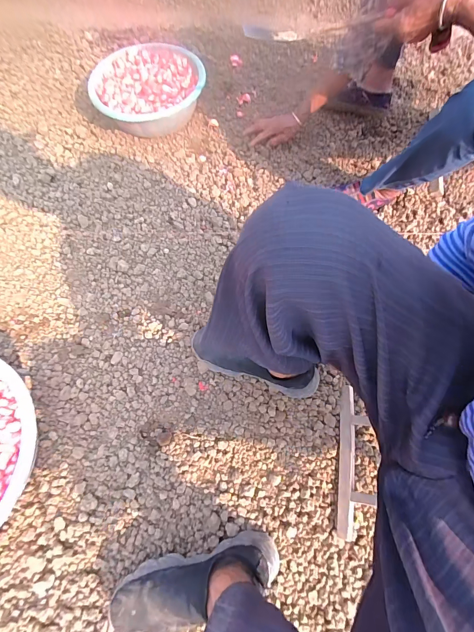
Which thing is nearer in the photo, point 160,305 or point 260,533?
point 260,533

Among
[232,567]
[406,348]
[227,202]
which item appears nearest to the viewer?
[406,348]

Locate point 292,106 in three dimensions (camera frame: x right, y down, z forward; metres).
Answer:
(0.186, -0.696, 1.044)

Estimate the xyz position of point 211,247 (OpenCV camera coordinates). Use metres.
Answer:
(-0.065, -0.179, 0.823)

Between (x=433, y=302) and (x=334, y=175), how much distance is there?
787 mm

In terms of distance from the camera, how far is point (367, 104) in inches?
37.59

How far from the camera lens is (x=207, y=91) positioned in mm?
1030

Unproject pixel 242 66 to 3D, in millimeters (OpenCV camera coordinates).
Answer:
(20, -875, 1106)

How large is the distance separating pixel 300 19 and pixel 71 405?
174.0 cm

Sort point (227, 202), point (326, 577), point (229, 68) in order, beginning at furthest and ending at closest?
point (229, 68) → point (227, 202) → point (326, 577)

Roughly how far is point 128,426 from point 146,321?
23.1 cm

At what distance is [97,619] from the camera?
1.806 ft

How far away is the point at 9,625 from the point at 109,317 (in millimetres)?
567

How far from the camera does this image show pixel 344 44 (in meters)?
0.760

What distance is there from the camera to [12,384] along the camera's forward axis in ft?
2.011

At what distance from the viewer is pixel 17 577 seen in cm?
57.9

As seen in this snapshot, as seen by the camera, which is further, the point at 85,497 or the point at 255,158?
the point at 255,158

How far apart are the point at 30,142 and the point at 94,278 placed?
52.8cm

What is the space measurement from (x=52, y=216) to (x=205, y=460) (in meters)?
0.735

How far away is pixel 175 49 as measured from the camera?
37.76 inches

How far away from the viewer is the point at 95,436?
2.165 ft

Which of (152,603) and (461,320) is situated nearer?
(461,320)

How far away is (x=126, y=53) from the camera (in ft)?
3.115
